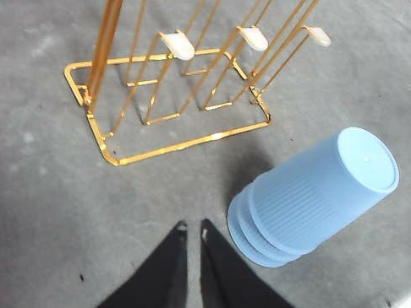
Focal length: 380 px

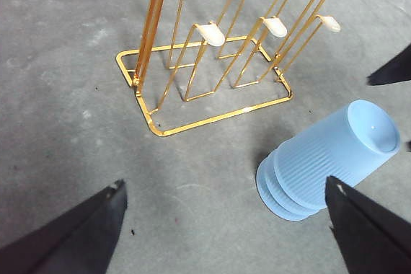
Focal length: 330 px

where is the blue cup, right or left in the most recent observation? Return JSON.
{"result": "right"}

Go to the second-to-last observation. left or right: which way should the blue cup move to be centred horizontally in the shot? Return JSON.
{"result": "left"}

